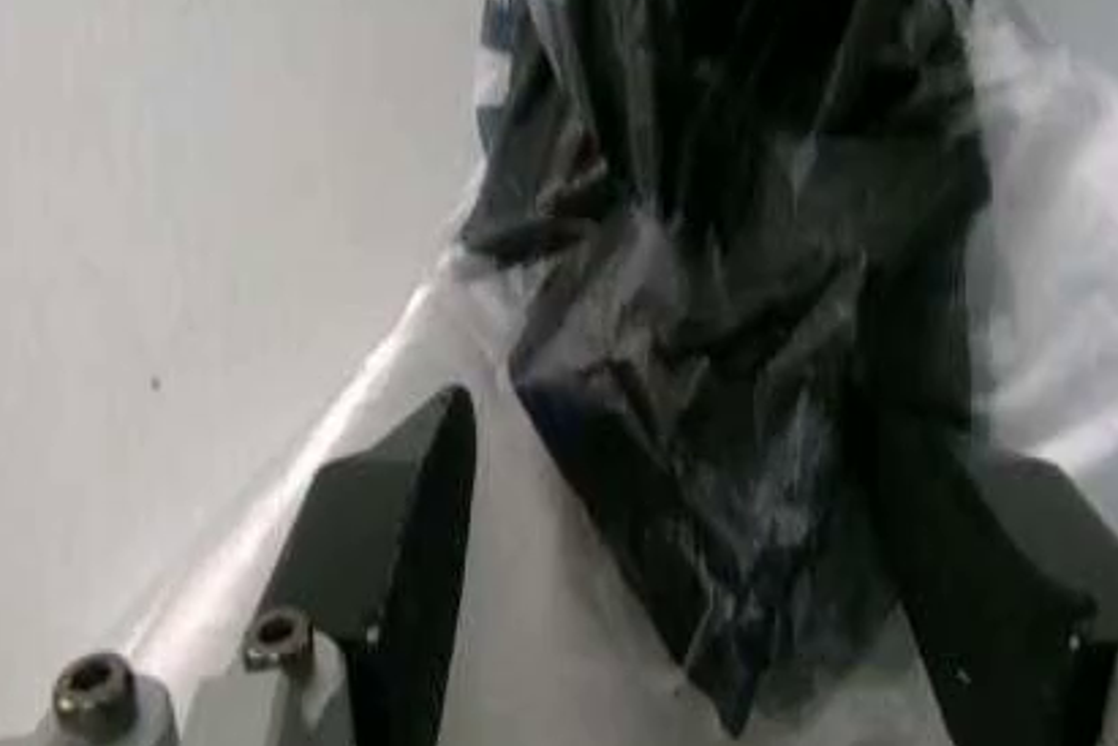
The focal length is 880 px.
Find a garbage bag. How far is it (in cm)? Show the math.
Position in the image: (733, 175)
Edges: (466, 222), (960, 267)
Size in pixels = sqrt((960 - 466)^2 + (267 - 222)^2) = 496 px
True size ≈ 7.4 cm
Distance = focal length * true size / size in pixels = 880 * 7.4 / 496 = 13.1 cm
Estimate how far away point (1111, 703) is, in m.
0.08
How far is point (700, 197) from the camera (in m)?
0.12
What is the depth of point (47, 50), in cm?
19.5
